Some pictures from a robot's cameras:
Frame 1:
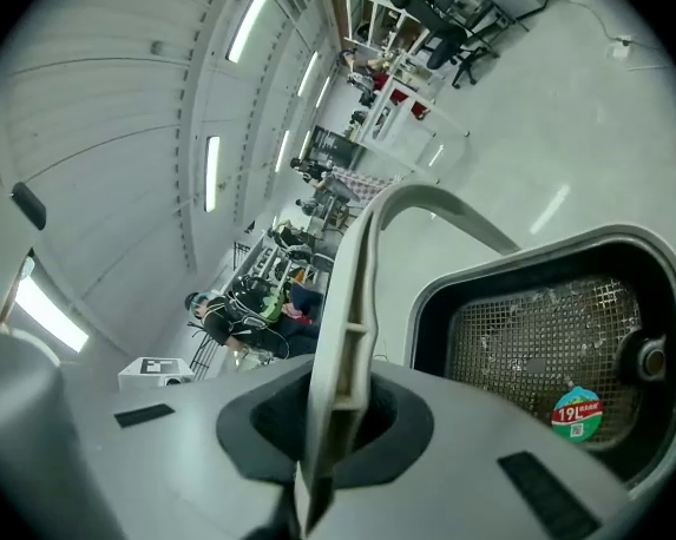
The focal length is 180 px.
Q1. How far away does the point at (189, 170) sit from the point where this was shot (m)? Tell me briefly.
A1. The point at (189, 170) is at a depth of 1.83 m.

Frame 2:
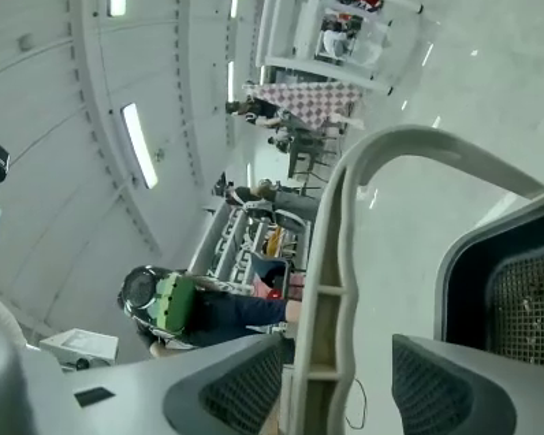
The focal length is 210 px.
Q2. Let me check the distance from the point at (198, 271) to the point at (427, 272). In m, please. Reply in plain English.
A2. Straight-line distance, the point at (198, 271) to the point at (427, 272): 3.41 m.

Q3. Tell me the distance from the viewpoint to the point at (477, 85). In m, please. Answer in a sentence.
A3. The point at (477, 85) appears at a camera distance of 0.33 m.

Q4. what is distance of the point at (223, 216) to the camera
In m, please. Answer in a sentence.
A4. The point at (223, 216) has a depth from the camera of 4.30 m.

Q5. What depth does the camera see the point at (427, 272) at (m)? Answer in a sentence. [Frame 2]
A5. The distance from the camera to the point at (427, 272) is 0.48 m.

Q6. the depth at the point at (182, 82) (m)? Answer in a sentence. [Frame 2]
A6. The photo places the point at (182, 82) at a depth of 3.70 m.

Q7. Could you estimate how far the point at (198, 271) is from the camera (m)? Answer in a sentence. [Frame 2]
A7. The distance between the lens and the point at (198, 271) is 3.37 m.

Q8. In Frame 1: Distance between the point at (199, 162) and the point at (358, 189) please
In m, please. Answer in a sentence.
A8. In the real scene, the point at (199, 162) and the point at (358, 189) are separated by 2.45 m, point to point.

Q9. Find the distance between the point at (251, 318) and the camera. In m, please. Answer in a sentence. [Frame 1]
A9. Seen from the camera, the point at (251, 318) lies at a depth of 1.23 m.

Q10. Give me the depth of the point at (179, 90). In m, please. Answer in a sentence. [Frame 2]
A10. The camera sees the point at (179, 90) at a depth of 3.82 m.

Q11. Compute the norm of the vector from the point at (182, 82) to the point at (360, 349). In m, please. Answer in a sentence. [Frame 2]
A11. Going straight from the point at (182, 82) to the point at (360, 349) covers 4.82 m.

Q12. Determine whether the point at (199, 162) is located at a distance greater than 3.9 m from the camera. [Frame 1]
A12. no

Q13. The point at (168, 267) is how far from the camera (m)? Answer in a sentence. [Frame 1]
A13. From the lens, the point at (168, 267) is about 2.44 m away.

